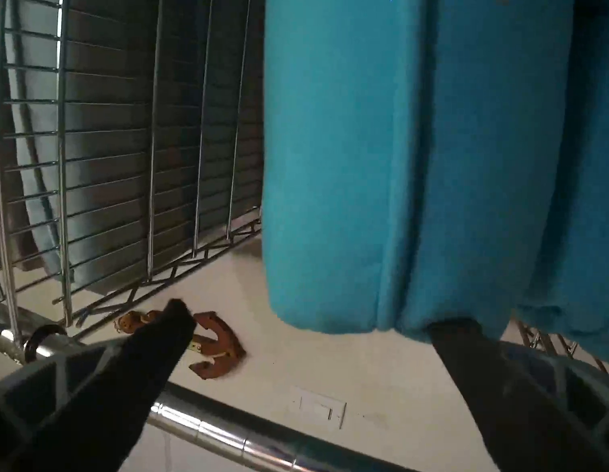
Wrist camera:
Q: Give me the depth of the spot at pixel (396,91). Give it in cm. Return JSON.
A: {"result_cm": 8.5}
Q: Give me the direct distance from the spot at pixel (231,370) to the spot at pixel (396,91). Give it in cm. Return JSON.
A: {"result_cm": 83.6}
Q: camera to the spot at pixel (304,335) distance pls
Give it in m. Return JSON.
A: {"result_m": 0.755}
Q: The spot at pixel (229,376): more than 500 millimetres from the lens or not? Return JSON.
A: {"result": true}
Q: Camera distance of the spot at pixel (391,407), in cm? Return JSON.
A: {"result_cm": 73.5}
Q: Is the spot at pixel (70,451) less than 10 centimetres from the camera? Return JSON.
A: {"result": true}
